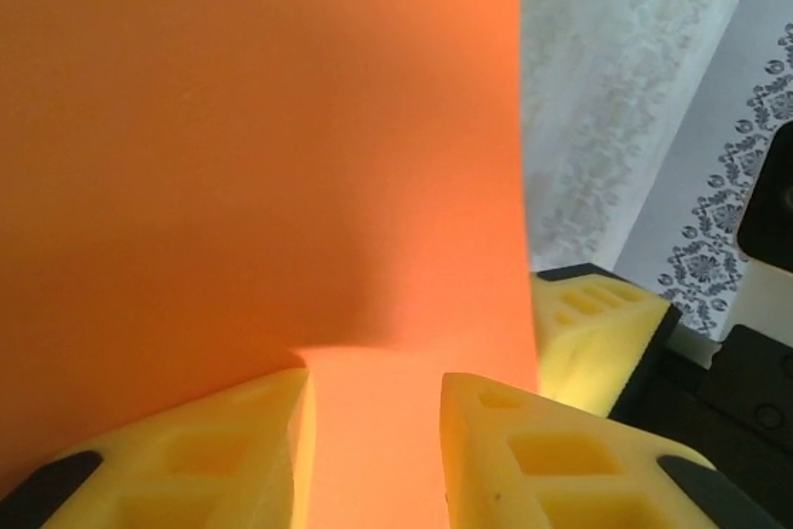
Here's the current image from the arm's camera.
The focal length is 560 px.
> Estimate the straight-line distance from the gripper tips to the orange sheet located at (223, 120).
5.3 cm
